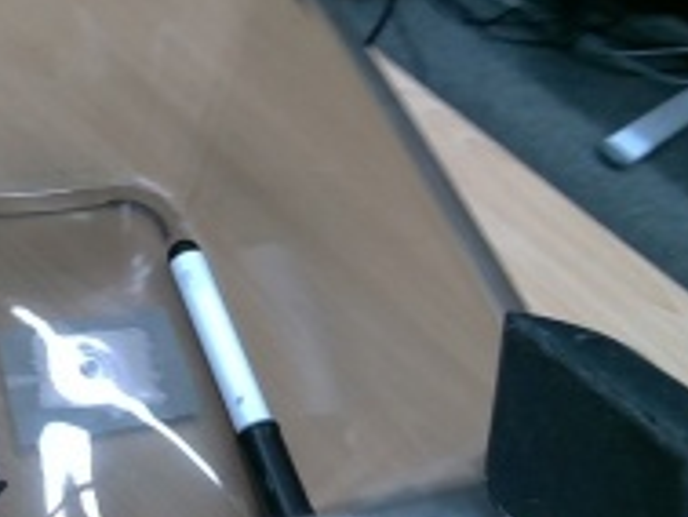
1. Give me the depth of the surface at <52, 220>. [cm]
32.9 cm
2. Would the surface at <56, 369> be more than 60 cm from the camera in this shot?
No
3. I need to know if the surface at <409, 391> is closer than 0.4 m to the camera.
Yes
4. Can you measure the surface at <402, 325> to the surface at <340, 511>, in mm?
92 mm
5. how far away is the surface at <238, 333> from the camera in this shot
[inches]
12.7 in
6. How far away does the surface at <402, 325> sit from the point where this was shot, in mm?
243 mm
